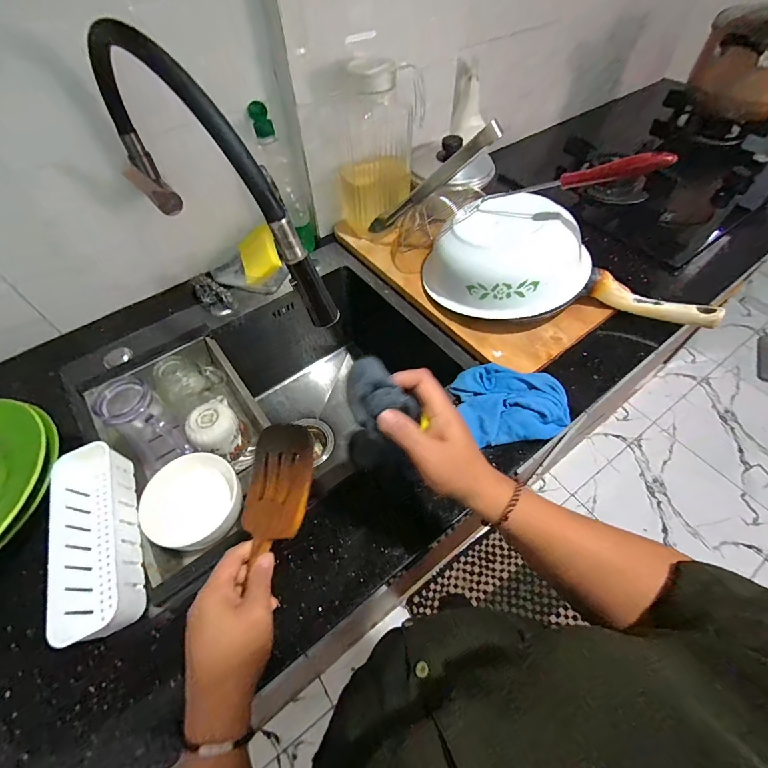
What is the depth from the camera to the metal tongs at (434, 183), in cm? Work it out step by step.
Edges: (372, 234), (499, 126)
Real span across the line of sight ≈ 28.0 cm
Span in the image = √((499 - 372)² + (234 - 126)²) = 167 px
Focal length ≈ 380 px
Distance from the camera = focal length · real span / span in the image = 380 · 28.0 / 167 = 63.7 cm
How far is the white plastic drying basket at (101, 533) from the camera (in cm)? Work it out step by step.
Edges: (96, 441), (96, 639)
Real span across the line of sight ≈ 22.7 cm
Span in the image = 639 - 441 = 198 px
Distance from the camera = focal length · real span / span in the image = 380 · 22.7 / 198 = 43.6 cm
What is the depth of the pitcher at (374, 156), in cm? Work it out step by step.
Edges: (388, 58), (356, 234)
Real span across the line of sight ≈ 31.2 cm
Span in the image = √((388 - 356)² + (234 - 58)²) = 179 px
Distance from the camera = focal length · real span / span in the image = 380 · 31.2 / 179 = 66.2 cm
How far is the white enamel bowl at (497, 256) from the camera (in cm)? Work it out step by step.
Edges: (421, 267), (593, 267)
Real span across the line of sight ≈ 27.7 cm
Span in the image = 593 - 421 = 172 px
Distance from the camera = focal length · real span / span in the image = 380 · 27.7 / 172 = 61.2 cm
